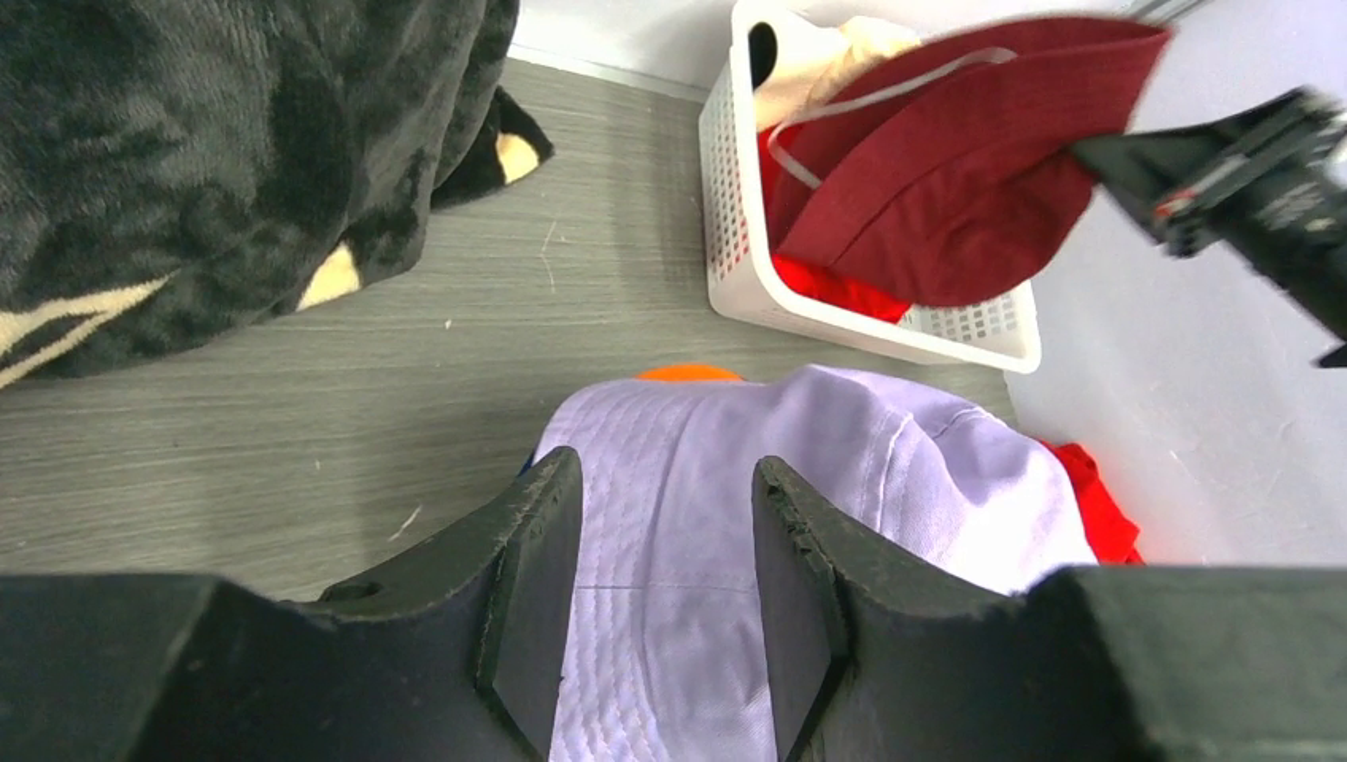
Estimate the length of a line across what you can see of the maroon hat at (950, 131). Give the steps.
Actual size ≈ 19.6 cm
Endpoints: (851, 84), (1089, 197)
Size in the image = √((1089 - 851)² + (197 - 84)²) = 263 px
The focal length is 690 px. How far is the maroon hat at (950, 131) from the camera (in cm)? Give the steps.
Depth = focal length · actual size / size in the image = 690 · 19.6 / 263 = 51.4 cm
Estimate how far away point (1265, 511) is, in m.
0.632
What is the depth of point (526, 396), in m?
0.441
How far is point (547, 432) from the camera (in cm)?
25.0
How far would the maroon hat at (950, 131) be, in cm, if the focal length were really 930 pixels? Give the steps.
Depth = focal length · actual size / size in the image = 930 · 19.6 / 263 = 69.3 cm
